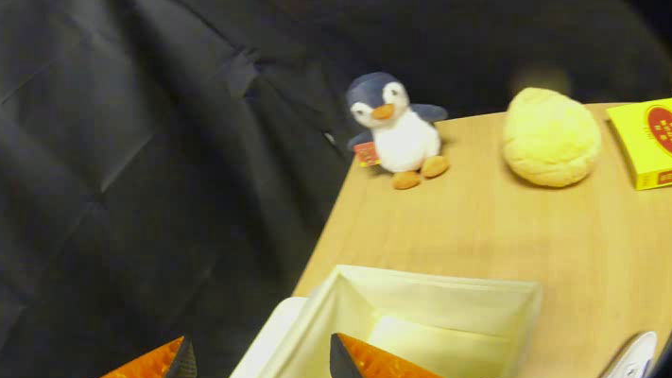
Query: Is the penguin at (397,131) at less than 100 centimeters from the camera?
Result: Yes.
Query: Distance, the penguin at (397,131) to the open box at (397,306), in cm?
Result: It's about 31.7 centimeters.
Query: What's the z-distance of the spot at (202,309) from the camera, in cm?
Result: Its depth is about 66.9 centimeters.
